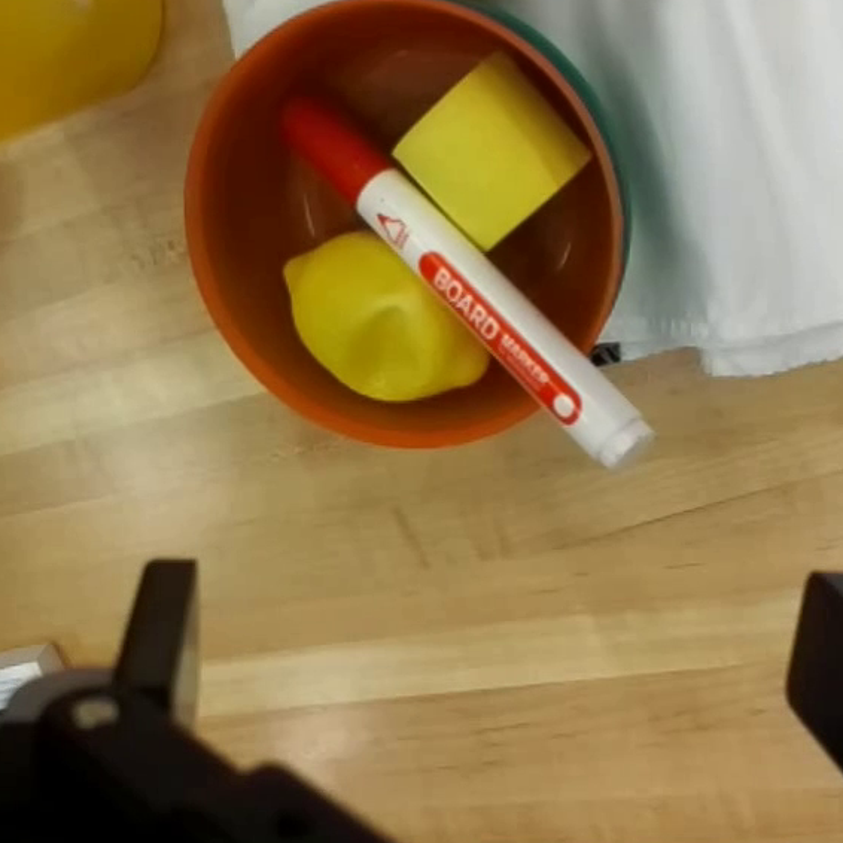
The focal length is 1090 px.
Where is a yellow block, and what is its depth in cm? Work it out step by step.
Location: (492, 151)
Edges: (442, 96), (540, 207)
Apparent size = sqrt((540 - 442)**2 + (207 - 96)**2) = 148 px
Physical size ~ 3.6 cm
Distance from the camera = focal length * physical size / apparent size = 1090 * 3.6 / 148 = 26.5 cm
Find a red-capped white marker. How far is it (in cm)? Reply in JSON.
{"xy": [468, 288], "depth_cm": 27.7}
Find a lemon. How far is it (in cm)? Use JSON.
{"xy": [379, 322], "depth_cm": 29.7}
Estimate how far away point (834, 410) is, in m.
0.329
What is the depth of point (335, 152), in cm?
30.0
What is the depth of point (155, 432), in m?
0.414
